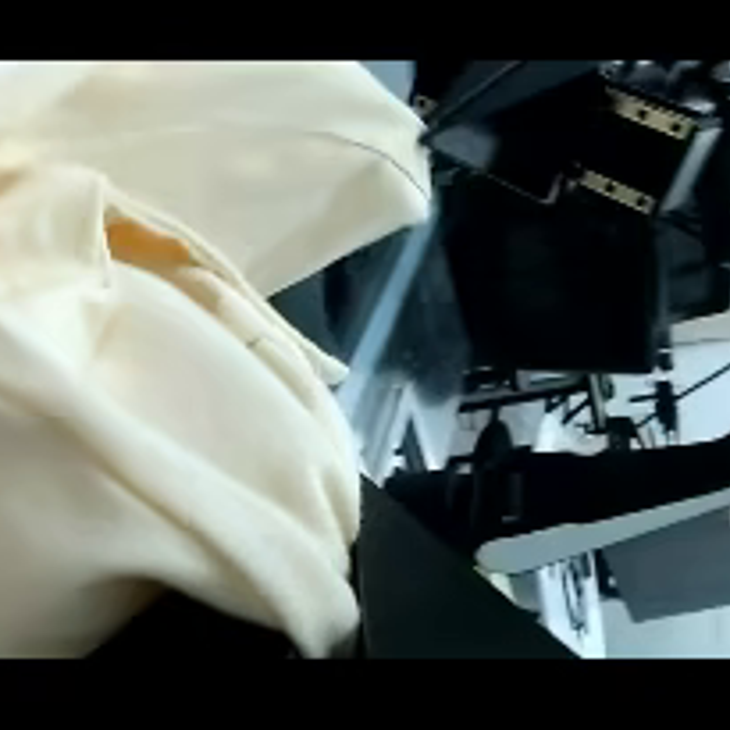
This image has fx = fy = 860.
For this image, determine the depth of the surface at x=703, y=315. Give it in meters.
1.8 m
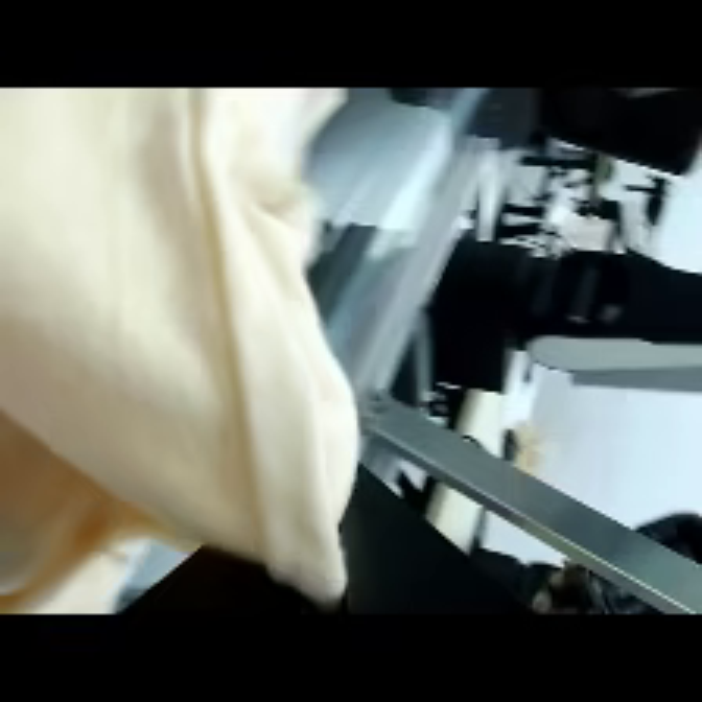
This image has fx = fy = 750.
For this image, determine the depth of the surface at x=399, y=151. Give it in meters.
0.6 m
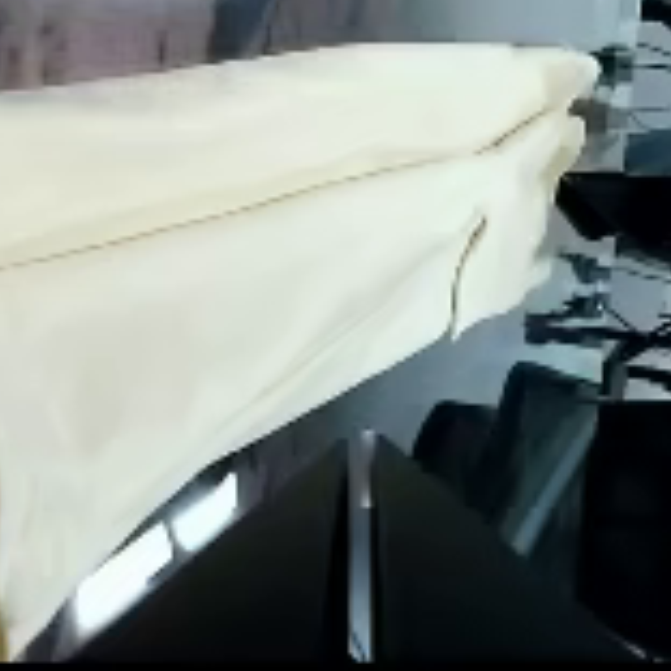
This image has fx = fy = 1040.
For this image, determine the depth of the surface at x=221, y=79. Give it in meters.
0.4 m
